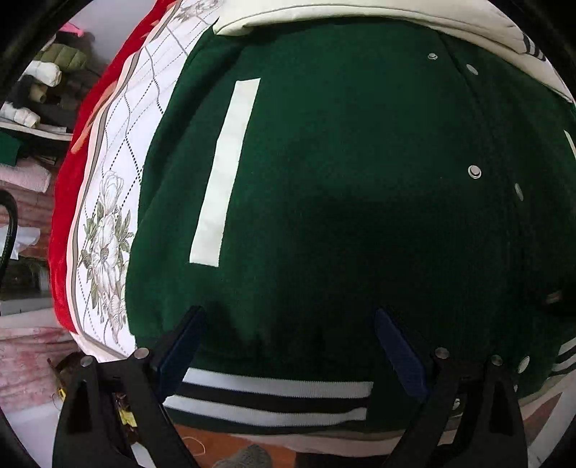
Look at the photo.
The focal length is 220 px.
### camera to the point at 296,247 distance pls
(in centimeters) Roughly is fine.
13 centimeters

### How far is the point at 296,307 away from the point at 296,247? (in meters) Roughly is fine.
0.04 meters

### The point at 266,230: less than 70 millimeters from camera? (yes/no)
No

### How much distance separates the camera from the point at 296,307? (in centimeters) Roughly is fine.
13 centimeters

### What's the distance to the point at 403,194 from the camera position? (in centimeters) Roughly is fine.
12 centimeters

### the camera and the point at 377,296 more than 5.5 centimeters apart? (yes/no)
Yes

